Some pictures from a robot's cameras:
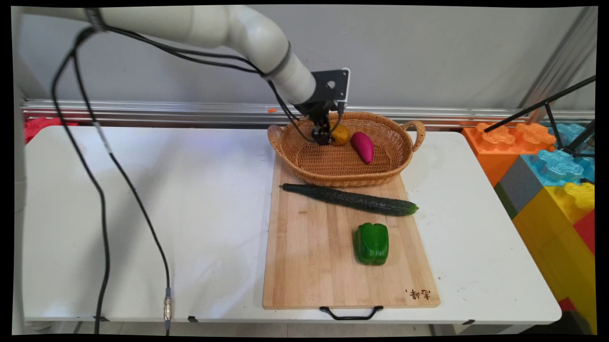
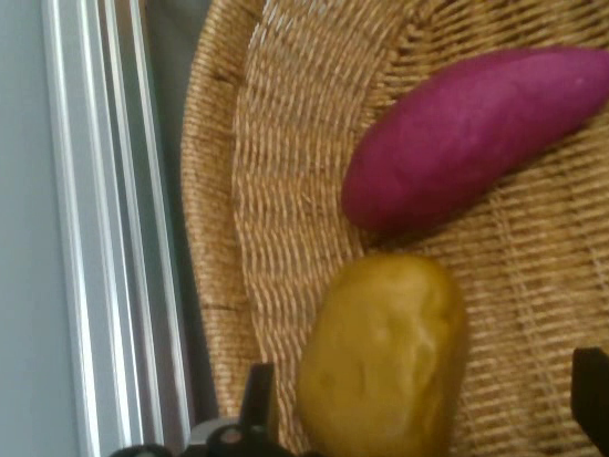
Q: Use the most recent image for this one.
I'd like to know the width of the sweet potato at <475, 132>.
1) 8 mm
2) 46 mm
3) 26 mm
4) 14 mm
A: 2
